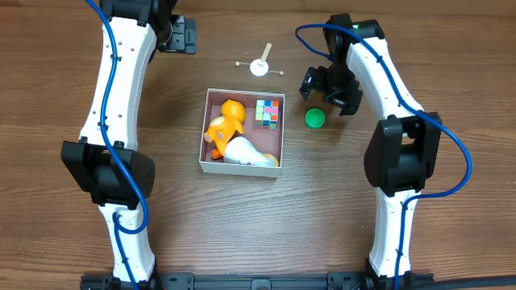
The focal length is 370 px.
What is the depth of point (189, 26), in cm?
72.4
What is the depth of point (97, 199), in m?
0.544
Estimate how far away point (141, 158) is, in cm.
50.9
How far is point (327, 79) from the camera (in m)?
0.800
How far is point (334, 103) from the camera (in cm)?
83.7
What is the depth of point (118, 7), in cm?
50.5
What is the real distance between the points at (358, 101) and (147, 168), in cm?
51.6
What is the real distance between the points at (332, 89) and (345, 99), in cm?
3.9
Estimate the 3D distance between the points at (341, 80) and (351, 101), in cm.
6.1
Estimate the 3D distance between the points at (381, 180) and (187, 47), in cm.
43.8
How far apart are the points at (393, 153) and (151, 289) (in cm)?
49.7
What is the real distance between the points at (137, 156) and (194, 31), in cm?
33.1
